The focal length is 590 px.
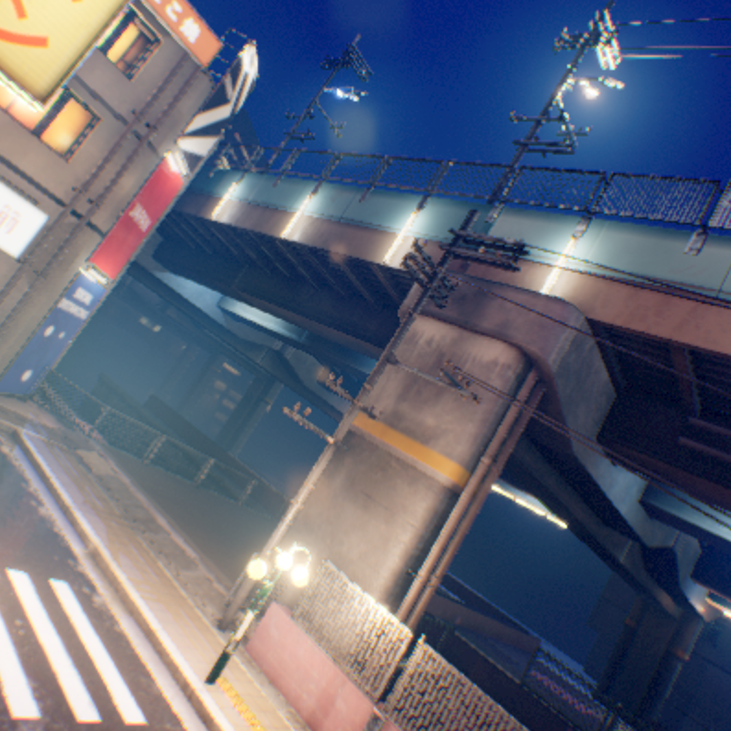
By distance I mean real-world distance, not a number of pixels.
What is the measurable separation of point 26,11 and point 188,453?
1047 inches

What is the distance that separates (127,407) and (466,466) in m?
28.4

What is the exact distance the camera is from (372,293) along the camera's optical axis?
20.9 meters

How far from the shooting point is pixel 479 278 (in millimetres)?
14118

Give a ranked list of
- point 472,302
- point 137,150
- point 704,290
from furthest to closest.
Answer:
point 137,150
point 472,302
point 704,290

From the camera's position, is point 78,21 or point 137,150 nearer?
point 78,21

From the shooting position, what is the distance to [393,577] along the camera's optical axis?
40.0 feet

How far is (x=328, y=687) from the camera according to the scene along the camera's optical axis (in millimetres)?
10137

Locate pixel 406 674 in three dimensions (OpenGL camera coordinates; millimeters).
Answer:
(582, -4675, -9423)

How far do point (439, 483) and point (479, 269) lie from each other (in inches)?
230

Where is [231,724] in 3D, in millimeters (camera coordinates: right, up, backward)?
(-1923, -5022, -8599)

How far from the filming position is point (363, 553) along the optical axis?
12.6m

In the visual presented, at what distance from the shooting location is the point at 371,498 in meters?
13.1

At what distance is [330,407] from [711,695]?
3248 centimetres

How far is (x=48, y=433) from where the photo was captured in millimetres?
16878

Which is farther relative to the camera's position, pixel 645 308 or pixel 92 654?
pixel 645 308

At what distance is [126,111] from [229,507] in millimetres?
14157

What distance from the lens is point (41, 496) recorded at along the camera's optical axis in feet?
41.4

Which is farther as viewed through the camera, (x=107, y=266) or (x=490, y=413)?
(x=107, y=266)

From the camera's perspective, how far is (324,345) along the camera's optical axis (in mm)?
29927

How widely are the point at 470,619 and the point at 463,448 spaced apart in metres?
22.4

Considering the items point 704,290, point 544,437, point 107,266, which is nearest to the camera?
point 704,290

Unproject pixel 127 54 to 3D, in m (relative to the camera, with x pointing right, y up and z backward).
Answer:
(-7.02, 9.19, -16.33)
